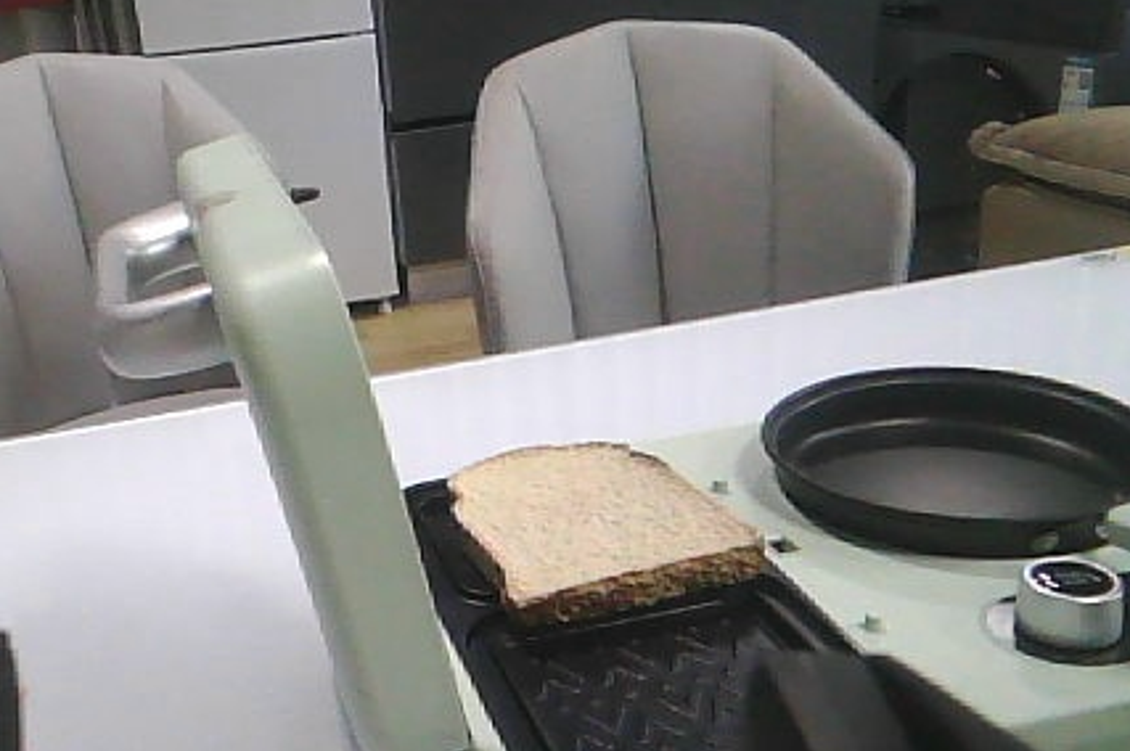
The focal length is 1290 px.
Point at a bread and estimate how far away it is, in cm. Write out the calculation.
Location: (586, 532)
Edge pixels: (474, 552), (711, 497)
Size in the image = √((711 − 474)² + (552 − 497)²) = 243 px
Real size ≈ 10.4 cm
Depth = focal length × real size / size in the image = 1290 × 10.4 / 243 = 55.2 cm
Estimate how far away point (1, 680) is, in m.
0.10
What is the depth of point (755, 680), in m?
0.10
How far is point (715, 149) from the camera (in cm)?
142.4
